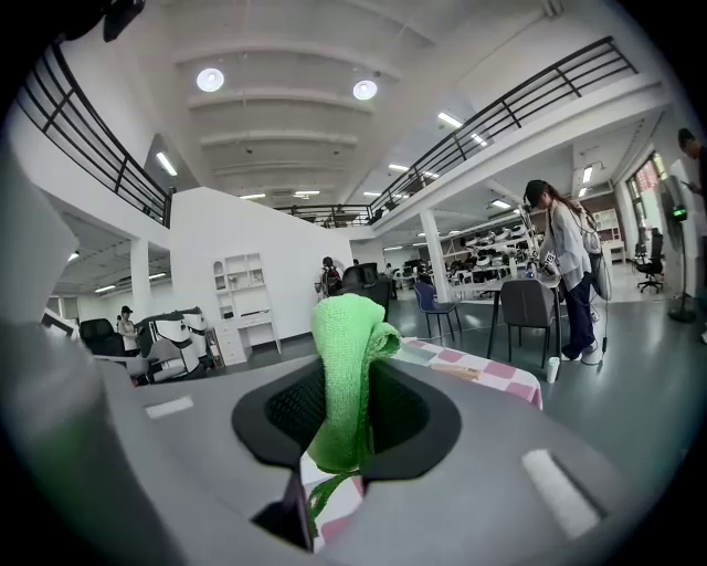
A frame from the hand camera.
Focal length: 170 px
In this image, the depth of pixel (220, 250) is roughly 273.2 centimeters.
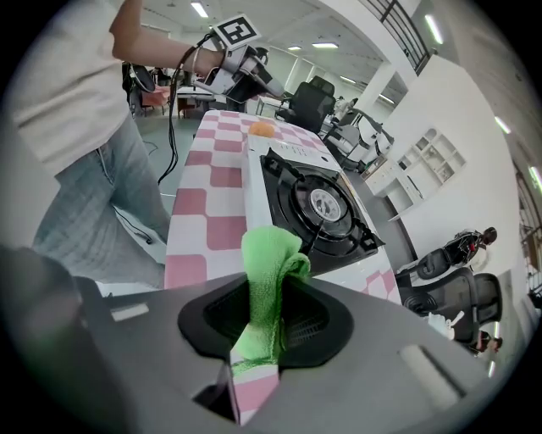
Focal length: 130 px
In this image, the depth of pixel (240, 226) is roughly 23.4 centimeters.
